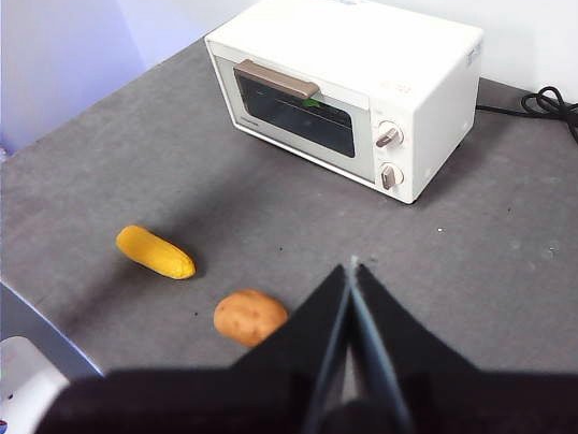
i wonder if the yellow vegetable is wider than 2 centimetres yes
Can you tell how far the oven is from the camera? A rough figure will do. Maybe 68 centimetres.
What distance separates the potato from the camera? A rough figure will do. The potato sits about 57 centimetres away.
